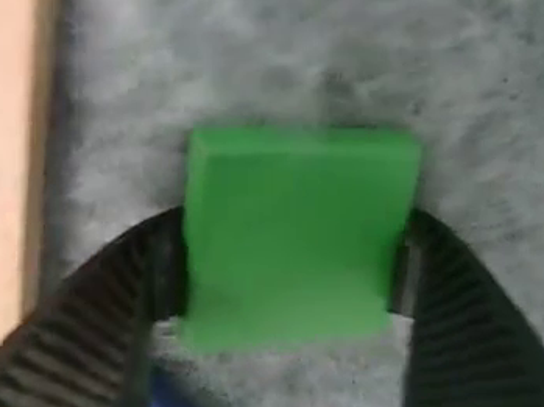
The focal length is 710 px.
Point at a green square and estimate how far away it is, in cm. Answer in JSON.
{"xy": [296, 215], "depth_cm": 10.6}
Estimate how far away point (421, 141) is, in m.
0.113
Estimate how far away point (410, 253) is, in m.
0.109
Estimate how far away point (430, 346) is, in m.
0.093
